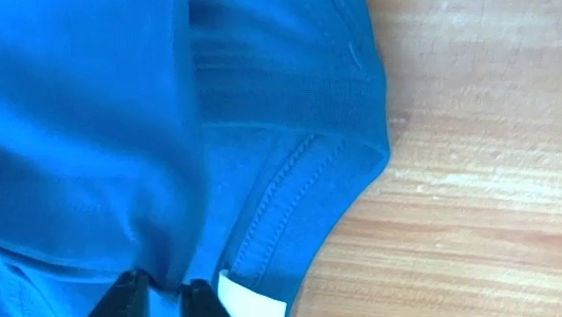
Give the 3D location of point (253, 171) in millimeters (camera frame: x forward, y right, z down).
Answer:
(194, -8, 4)

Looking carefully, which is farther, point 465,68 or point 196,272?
point 196,272

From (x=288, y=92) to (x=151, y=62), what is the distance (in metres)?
0.04

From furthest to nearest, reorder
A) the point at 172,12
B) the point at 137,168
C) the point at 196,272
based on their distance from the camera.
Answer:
1. the point at 196,272
2. the point at 137,168
3. the point at 172,12

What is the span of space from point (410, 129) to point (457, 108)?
0.01 metres

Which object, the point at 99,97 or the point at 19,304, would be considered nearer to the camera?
the point at 99,97

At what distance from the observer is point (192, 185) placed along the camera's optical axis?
191mm

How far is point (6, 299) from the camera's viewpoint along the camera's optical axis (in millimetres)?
234

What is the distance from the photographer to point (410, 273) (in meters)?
0.21

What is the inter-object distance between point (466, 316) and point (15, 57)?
0.511ft

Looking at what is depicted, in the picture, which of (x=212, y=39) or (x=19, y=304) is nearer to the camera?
(x=212, y=39)

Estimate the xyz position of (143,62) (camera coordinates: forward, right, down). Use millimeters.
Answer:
(174, -36, -25)

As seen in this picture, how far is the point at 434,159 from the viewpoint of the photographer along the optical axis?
0.627ft

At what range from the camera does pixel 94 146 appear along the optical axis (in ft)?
0.61

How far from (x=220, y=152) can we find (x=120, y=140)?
2.8 cm

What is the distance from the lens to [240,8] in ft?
0.55

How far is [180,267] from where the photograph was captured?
0.20 m

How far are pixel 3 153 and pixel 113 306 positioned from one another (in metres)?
0.10

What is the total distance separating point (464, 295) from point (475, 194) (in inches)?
1.47

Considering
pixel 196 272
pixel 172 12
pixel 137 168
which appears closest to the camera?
pixel 172 12

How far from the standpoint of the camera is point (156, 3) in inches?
6.53

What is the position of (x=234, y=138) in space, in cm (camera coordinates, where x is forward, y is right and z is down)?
(18.7, -1.3, -0.5)

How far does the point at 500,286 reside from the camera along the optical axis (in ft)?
0.70
